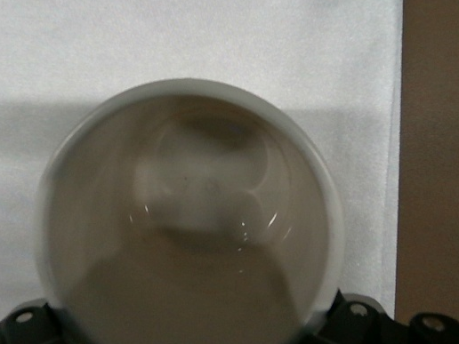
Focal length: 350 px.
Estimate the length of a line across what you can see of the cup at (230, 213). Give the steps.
Actual size ≈ 13.0 cm
Edges: (38, 213), (342, 213)
Apparent size = 342 − 38 = 304 px
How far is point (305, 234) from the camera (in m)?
0.153
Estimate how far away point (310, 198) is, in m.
0.160
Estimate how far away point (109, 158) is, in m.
0.145
